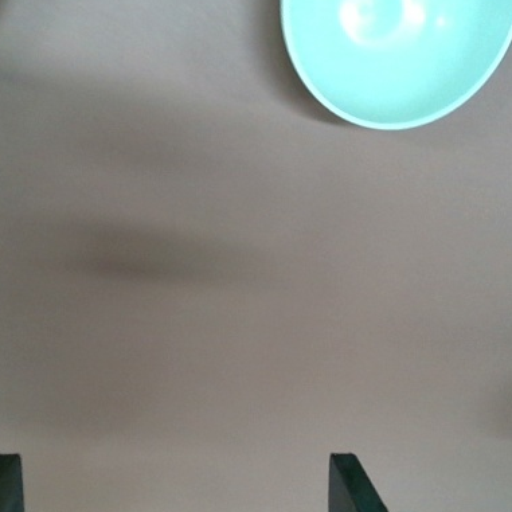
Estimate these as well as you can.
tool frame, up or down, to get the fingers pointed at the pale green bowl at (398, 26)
up
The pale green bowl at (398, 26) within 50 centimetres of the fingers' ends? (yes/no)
yes
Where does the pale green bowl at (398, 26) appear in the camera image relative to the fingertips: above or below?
above
